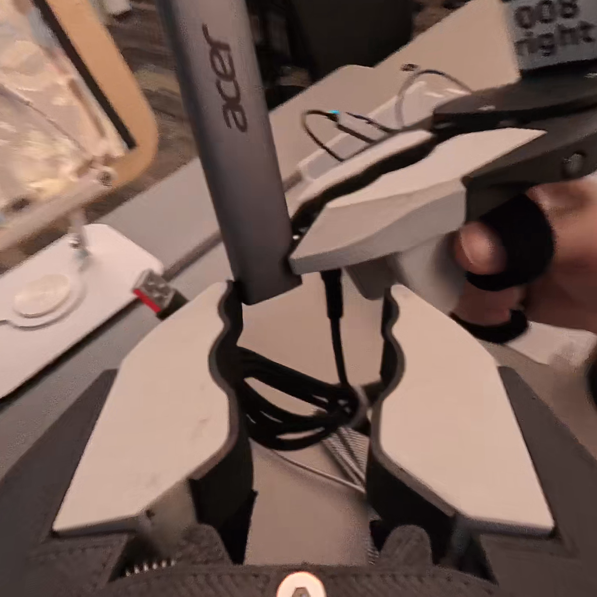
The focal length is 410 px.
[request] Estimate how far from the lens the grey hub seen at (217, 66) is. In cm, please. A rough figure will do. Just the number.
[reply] 10
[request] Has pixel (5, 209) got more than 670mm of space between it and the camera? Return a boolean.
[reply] false
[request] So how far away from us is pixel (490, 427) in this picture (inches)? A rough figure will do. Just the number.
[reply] 3
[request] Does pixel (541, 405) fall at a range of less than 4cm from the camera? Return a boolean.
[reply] false
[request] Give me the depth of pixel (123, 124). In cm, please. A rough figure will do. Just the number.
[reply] 38
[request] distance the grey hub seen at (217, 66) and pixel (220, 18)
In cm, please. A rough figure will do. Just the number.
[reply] 1
